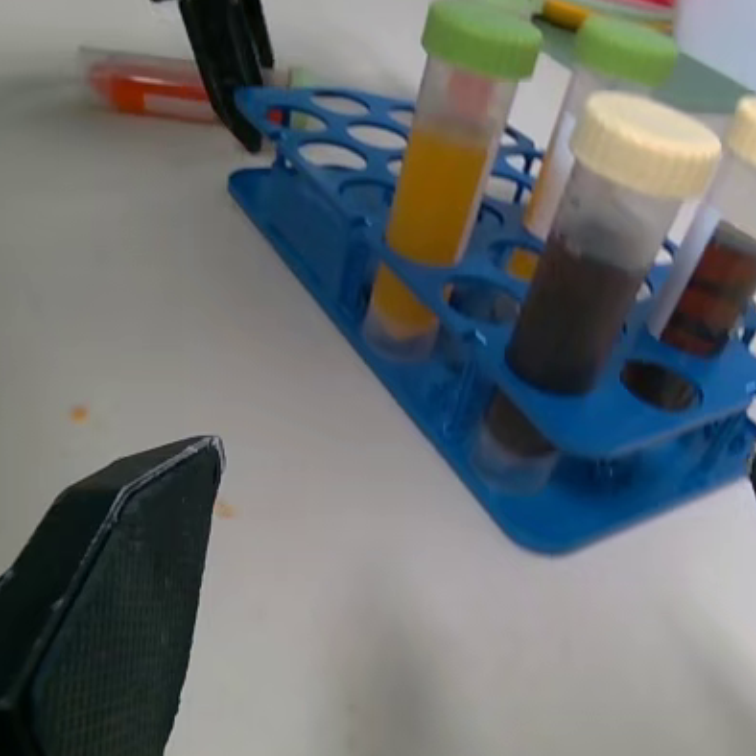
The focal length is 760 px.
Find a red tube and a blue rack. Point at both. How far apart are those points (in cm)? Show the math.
Red tube: pixel (150, 89), depth ≈ 38.0 cm
Blue rack: pixel (582, 486), depth ≈ 25.2 cm
Offset across the image ≈ 26.8 cm
Depth offset = 38.0 - 25.2 = 12.8 cm
Straight-line distance = sqrt(offset across the image^2 + depth offset^2) = sqrt(26.8^2 + 12.8^2) = 29.7 cm
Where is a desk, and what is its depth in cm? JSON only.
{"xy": [352, 735], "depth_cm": 17.3}
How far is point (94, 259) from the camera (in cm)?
29.1
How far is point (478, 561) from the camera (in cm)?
22.2
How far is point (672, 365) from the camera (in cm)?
24.5
